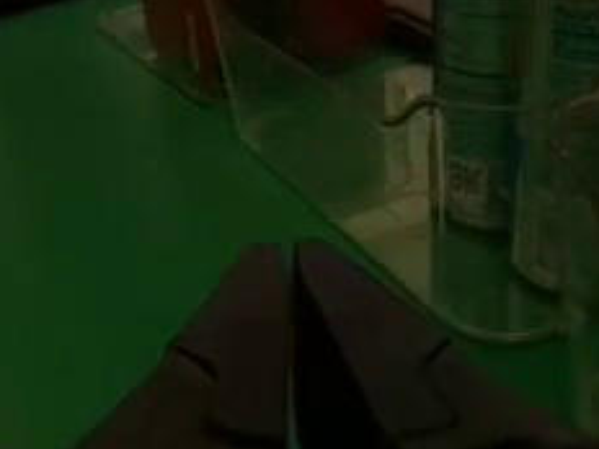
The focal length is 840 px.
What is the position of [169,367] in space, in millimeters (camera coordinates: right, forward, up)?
(-11, 72, -12)

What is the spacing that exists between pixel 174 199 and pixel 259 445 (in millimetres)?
379

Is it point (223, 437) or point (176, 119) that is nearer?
point (223, 437)

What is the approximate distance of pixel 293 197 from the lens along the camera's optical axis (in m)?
0.43

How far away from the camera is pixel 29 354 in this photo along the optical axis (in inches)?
13.44

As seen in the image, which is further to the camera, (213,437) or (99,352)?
(99,352)

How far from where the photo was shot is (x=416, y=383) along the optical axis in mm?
72

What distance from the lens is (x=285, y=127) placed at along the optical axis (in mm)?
465

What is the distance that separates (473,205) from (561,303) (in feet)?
0.19

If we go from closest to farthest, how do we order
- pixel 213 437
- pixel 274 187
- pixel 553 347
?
pixel 213 437
pixel 553 347
pixel 274 187

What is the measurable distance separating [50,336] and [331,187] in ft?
0.52

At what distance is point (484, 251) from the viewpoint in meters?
0.38

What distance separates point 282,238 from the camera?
1.302 feet

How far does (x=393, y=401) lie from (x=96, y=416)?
0.862 feet

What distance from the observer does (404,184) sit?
427mm

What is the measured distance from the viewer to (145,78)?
562 mm

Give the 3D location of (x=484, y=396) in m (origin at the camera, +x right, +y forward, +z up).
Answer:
(0.014, 0.070, -0.013)

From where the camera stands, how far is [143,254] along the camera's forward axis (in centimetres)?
39.5

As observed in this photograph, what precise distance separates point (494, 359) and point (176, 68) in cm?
33.0

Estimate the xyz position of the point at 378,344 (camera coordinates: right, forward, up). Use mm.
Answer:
(7, 79, -11)

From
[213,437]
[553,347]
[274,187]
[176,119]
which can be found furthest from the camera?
[176,119]

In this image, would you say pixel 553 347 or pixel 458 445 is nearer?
pixel 458 445

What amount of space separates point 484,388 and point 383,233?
32.5 cm
